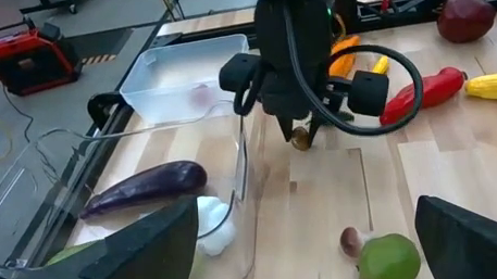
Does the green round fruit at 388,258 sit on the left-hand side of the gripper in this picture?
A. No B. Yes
A

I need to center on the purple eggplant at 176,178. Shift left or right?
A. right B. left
B

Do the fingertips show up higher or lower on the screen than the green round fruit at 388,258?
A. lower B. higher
B

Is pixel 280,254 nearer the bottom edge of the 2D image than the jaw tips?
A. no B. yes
B

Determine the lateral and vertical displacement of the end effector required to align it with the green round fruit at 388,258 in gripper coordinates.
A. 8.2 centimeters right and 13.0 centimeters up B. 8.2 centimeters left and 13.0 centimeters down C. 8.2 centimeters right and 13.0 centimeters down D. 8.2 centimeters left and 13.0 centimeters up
C

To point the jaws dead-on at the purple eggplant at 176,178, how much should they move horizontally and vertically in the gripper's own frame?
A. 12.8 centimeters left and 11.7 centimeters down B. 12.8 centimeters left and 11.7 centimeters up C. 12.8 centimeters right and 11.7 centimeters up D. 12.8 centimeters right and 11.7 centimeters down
A

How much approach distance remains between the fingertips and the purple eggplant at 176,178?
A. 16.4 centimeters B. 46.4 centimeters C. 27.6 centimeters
C

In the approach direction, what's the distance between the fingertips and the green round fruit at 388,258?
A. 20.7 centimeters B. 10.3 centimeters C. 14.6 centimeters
C

